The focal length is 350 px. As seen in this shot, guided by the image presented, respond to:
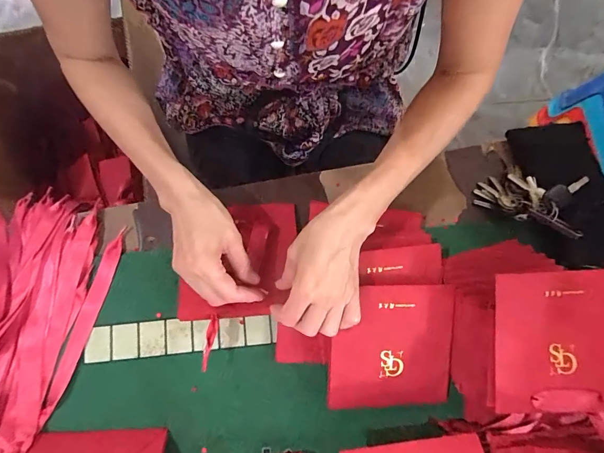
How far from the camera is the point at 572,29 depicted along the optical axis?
1130 millimetres

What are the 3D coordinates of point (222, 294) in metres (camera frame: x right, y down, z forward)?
(-0.080, 0.067, 0.340)

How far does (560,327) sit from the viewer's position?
1.173 ft

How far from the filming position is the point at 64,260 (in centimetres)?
40.3

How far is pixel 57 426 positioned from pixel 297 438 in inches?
10.47

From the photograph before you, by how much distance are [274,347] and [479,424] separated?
23.9 centimetres

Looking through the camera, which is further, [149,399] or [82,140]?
[82,140]

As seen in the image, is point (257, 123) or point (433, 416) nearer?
point (433, 416)

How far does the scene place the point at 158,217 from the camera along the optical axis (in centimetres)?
44.1

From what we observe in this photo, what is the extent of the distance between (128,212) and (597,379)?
545mm

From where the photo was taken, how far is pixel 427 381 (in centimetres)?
40.3

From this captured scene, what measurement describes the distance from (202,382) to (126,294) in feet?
0.455

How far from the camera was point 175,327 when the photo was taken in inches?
16.03

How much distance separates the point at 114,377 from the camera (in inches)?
15.43

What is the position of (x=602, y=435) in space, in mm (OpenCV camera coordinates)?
(284, 198, 340)

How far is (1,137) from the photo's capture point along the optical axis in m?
0.752

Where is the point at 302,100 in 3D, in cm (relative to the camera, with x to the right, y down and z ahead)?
(0.0, -19.2, 52.9)

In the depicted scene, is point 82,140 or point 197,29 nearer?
point 197,29

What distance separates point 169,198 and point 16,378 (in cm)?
26.1

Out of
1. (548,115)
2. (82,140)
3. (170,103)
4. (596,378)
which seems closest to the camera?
(596,378)

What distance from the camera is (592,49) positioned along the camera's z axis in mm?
1152

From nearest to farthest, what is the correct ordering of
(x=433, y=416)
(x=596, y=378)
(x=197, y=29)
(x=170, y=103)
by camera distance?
1. (x=197, y=29)
2. (x=596, y=378)
3. (x=433, y=416)
4. (x=170, y=103)

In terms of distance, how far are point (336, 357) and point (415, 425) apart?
0.127 metres
